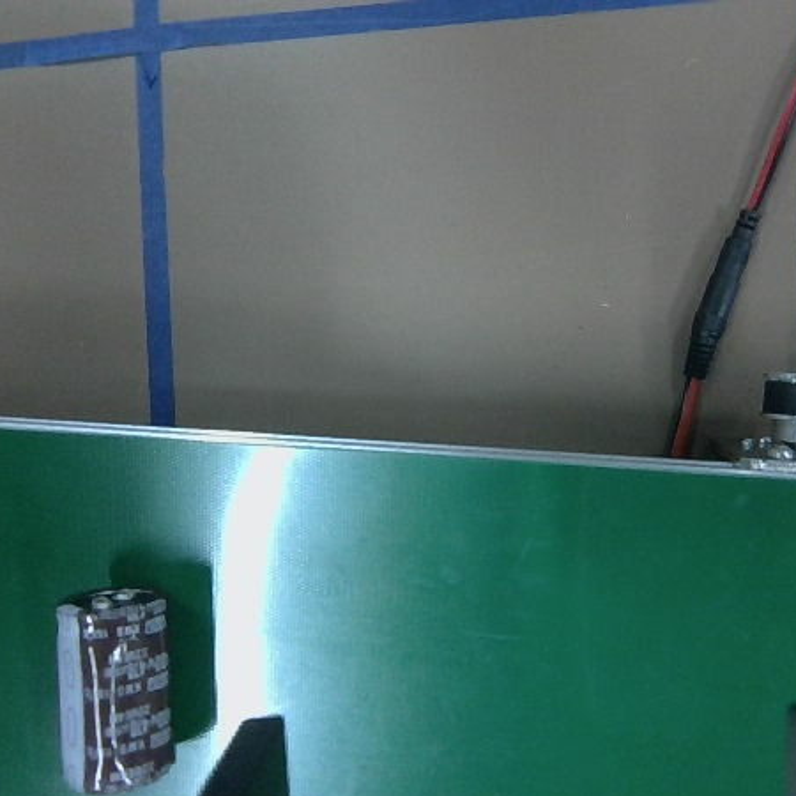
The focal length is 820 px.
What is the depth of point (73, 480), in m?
0.249
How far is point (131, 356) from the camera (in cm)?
31.7
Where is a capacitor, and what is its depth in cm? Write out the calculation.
Pixel: (114, 658)
Edge pixels: (108, 589), (120, 790)
Apparent size = √((120 - 108)² + (790 - 589)²) = 201 px
Actual size ≈ 5.9 cm
Depth = focal length · actual size / apparent size = 820 · 5.9 / 201 = 24.1 cm
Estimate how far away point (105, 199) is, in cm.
31.6
